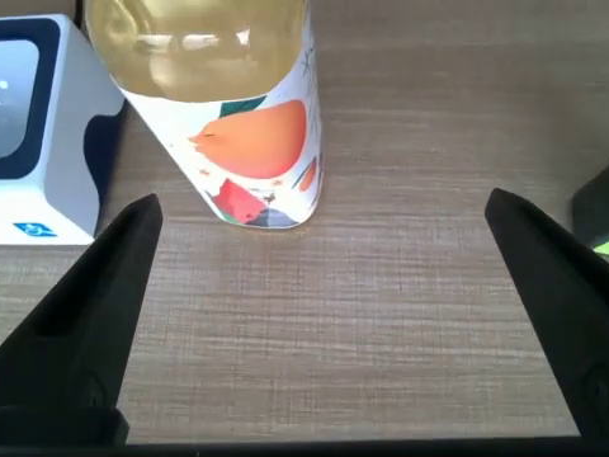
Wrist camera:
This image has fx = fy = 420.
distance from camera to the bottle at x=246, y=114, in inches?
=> 4.4 in.
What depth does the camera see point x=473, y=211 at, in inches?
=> 8.7 in.
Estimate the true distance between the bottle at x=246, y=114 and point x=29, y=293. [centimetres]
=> 18.9 cm.
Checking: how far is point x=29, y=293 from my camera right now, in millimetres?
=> 223 mm.
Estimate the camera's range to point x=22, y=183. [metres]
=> 0.179 m.
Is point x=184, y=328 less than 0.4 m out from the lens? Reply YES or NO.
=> YES.
